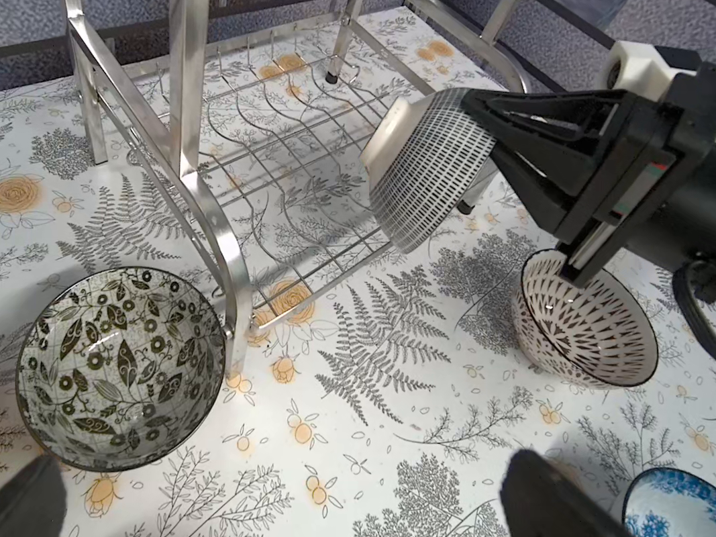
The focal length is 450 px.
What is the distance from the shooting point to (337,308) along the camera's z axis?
15.72 inches

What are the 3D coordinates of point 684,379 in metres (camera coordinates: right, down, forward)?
(0.299, 0.093, 0.501)

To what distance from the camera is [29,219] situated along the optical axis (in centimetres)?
33.3

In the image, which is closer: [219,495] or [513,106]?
[513,106]

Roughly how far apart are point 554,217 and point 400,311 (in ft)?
0.630

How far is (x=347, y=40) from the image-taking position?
527mm

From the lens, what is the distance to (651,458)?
1.426ft

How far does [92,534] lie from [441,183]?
27.6 cm

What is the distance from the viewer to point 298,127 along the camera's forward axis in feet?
1.669

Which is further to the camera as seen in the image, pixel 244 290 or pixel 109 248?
pixel 109 248

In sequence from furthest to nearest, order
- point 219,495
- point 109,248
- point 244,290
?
point 109,248 > point 219,495 > point 244,290

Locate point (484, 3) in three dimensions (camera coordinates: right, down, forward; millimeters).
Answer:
(207, -420, 767)

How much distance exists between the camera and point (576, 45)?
714 mm

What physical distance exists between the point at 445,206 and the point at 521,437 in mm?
219

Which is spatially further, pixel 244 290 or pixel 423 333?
pixel 423 333

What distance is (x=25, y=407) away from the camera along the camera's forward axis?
8.94 inches

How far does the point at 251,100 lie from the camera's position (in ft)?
1.658

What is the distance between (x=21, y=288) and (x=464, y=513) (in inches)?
13.91

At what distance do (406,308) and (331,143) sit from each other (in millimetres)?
201

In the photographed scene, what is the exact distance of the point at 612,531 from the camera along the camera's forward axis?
8.0cm

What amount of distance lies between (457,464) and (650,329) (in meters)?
0.202

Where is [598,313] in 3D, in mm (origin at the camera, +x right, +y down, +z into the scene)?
(212, 34, 463)

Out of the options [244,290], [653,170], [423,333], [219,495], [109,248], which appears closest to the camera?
[653,170]
